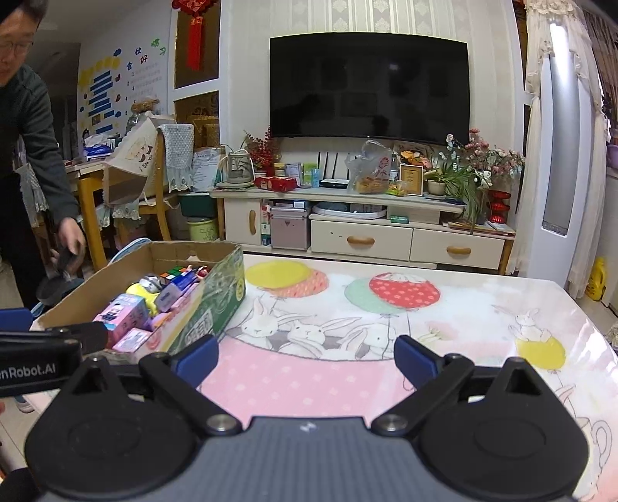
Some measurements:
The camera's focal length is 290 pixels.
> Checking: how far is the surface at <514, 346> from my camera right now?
About 32.6 cm.
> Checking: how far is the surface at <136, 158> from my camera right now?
About 120.5 cm.
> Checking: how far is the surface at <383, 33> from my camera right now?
About 107.6 cm.
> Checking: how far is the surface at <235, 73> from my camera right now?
About 136.7 cm.
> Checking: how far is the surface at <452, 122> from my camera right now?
About 120.4 cm.
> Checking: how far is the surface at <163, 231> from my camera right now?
About 145.0 cm.
